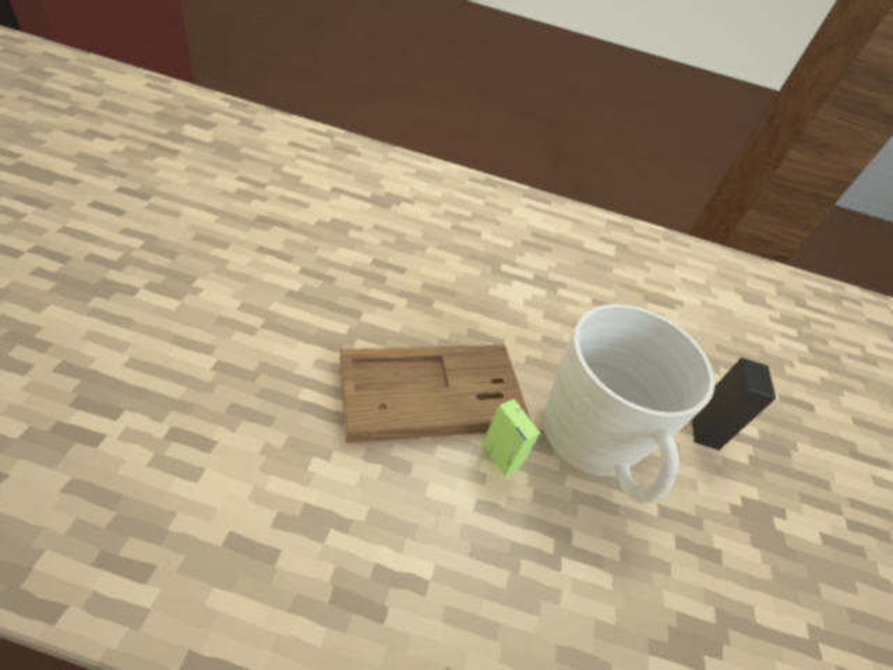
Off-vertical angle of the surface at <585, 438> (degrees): 6
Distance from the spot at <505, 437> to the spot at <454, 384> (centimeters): 6.7
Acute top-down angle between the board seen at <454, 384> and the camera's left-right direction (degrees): 11
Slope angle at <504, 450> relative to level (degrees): 90
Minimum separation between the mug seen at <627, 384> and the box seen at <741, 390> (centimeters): 4.1
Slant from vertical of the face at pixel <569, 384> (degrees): 3
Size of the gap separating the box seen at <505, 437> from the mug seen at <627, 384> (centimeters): 2.9
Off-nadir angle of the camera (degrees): 43
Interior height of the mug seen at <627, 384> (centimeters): 9.1
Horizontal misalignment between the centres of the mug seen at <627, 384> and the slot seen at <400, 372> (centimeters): 15.7
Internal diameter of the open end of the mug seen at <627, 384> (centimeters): 9.0
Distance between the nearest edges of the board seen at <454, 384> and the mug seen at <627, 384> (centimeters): 1.3
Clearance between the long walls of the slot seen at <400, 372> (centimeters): 3.1
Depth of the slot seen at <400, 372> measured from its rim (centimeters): 0.6
